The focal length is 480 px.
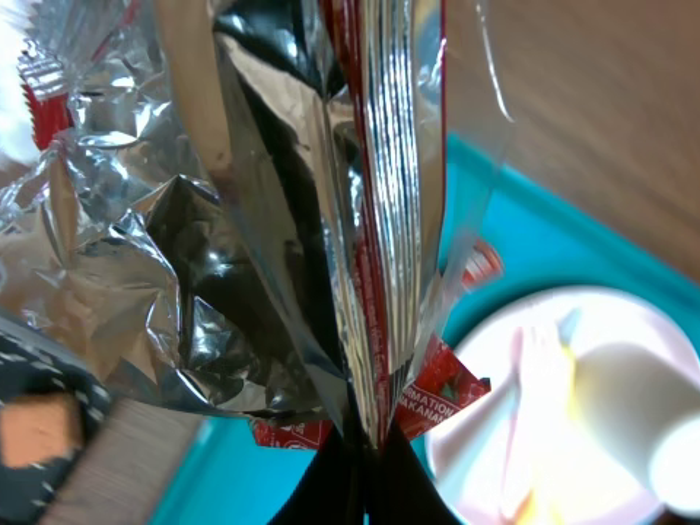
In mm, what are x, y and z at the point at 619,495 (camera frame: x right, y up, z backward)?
(191, -165, -325)

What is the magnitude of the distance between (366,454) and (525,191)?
0.234 m

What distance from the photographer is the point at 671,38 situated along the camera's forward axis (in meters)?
0.273

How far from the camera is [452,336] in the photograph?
30.4 cm

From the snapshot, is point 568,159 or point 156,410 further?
point 156,410

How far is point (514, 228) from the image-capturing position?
11.47 inches

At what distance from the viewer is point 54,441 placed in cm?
29.3

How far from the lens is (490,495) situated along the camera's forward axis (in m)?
0.322

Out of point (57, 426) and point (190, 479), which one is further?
point (190, 479)

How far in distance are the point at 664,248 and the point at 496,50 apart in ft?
0.551

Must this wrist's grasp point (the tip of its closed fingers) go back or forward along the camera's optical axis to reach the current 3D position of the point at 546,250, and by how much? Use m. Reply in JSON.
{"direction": "forward", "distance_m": 0.199}

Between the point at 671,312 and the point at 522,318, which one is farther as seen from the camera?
the point at 671,312

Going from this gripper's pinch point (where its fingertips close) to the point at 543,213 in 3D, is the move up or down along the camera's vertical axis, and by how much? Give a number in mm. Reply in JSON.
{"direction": "up", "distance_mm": 64}

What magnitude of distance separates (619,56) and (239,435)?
1.106 ft

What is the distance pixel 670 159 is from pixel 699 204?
37 millimetres

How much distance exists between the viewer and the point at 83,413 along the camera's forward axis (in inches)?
12.33

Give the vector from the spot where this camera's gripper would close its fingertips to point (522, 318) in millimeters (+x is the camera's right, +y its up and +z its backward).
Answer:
(103, 0, -191)

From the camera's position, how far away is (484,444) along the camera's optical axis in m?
0.307

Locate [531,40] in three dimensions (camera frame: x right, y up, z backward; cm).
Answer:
(10.7, 13.0, -27.2)

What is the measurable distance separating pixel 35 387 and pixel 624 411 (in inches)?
14.16

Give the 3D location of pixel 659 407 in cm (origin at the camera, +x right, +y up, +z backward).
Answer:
(16.6, -7.8, -24.4)

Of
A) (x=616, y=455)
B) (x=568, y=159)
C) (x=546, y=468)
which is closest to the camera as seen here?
(x=616, y=455)

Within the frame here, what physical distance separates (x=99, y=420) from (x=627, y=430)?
32.3 cm

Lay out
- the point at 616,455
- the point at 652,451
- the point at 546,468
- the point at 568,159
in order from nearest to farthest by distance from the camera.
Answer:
the point at 652,451, the point at 616,455, the point at 568,159, the point at 546,468

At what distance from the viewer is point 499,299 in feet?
0.986

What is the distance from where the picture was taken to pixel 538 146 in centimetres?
28.5

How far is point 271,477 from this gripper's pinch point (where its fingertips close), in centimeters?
26.3
